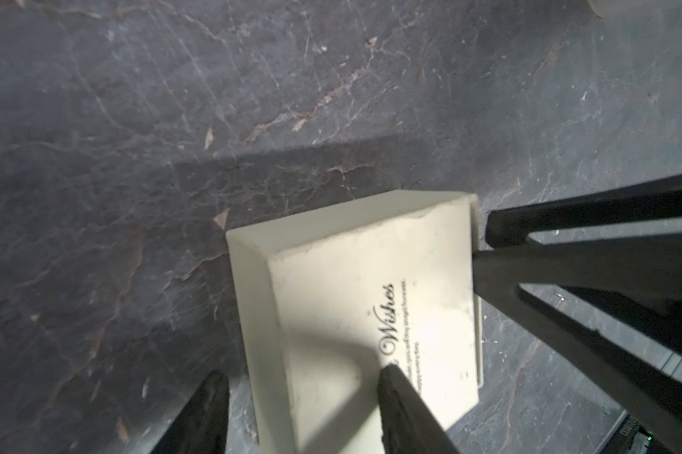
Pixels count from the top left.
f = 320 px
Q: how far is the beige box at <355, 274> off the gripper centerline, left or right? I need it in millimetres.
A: It's 15 millimetres to the right.
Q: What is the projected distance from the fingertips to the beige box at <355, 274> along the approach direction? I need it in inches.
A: Estimated 0.3 inches.
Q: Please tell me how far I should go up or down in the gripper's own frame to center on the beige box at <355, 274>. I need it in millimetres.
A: Move the gripper 33 millimetres up.
